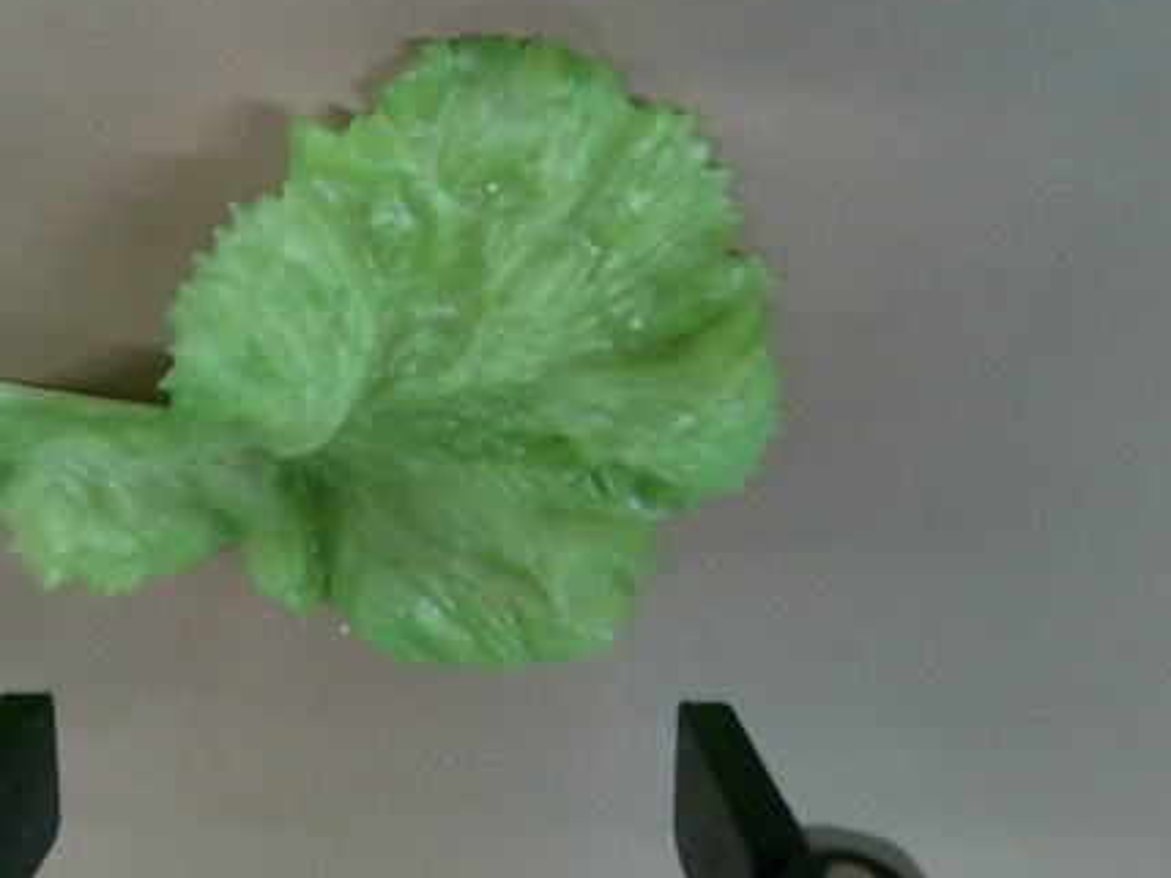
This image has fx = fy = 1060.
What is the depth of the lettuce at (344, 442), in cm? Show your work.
Actual size ≈ 14.3 cm
Edges: (88, 587), (741, 219)
Size in pixels = sqrt((741 - 88)^2 + (587 - 219)^2) = 750 px
Distance = focal length * actual size / size in pixels = 1060 * 14.3 / 750 = 20.2 cm
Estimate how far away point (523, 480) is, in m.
0.199
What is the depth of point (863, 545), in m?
0.232
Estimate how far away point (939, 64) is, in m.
0.178
